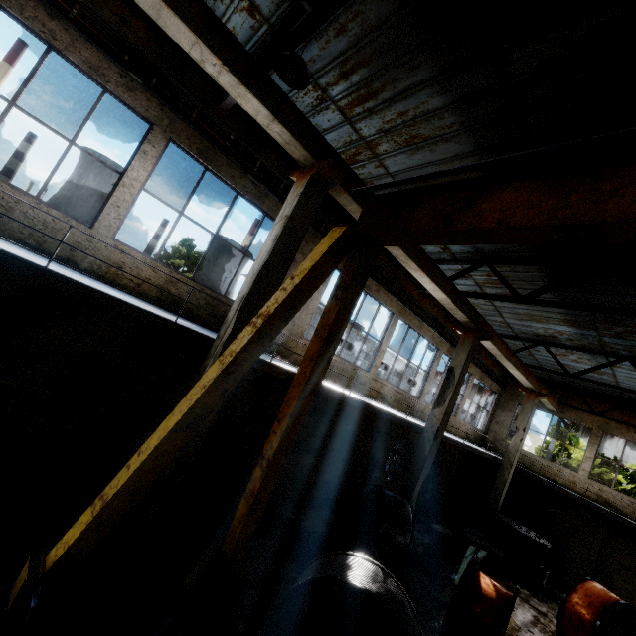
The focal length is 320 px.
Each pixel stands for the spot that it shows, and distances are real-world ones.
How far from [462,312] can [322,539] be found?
750 cm

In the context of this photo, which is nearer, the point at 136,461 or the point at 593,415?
the point at 136,461

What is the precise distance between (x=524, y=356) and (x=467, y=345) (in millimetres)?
8941

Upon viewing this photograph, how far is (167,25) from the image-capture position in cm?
445

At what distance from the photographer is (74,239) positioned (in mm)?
6367

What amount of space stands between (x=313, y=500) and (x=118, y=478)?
8.81 m

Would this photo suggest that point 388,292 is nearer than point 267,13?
No

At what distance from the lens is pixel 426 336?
47.4ft

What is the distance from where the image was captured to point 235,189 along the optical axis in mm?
8195

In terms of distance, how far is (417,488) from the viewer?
399 inches

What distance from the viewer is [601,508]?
13969mm

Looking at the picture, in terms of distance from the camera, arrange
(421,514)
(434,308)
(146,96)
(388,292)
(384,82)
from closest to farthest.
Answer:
(384,82) < (146,96) < (388,292) < (434,308) < (421,514)

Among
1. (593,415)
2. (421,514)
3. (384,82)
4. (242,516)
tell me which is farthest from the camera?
(593,415)

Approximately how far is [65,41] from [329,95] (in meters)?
4.95

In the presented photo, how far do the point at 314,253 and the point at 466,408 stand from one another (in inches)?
2906

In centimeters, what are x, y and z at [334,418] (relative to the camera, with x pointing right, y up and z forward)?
(60, -371, 1171)

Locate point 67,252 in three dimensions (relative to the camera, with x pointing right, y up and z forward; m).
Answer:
(-5.00, 1.30, 6.33)

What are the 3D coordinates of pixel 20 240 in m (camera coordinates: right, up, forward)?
(-5.52, 1.43, 5.90)

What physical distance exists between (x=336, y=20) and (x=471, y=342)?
933 cm

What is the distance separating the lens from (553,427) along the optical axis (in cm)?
3111

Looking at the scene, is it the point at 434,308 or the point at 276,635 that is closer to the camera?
the point at 276,635

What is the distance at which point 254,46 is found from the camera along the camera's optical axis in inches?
247

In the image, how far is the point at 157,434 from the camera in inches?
168
